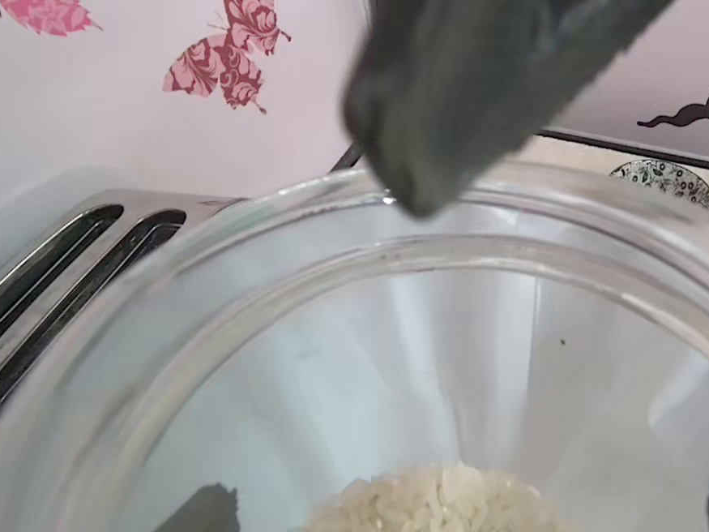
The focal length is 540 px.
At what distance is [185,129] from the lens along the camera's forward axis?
0.580 m

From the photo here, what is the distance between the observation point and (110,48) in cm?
48.9

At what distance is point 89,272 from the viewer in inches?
16.03

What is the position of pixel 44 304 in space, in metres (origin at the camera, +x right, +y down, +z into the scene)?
(-0.191, 0.020, 0.396)

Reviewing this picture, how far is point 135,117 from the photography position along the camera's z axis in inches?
20.79

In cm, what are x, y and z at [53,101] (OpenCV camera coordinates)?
(-22.7, -12.3, 46.4)

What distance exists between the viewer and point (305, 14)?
2.244 ft

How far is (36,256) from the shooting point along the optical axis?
44.1cm

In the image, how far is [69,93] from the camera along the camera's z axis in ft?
1.550

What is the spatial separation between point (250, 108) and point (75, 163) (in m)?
0.209

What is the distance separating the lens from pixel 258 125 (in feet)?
2.191

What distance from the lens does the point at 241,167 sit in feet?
2.163

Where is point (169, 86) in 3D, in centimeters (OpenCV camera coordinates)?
(-17.1, -16.4, 55.0)
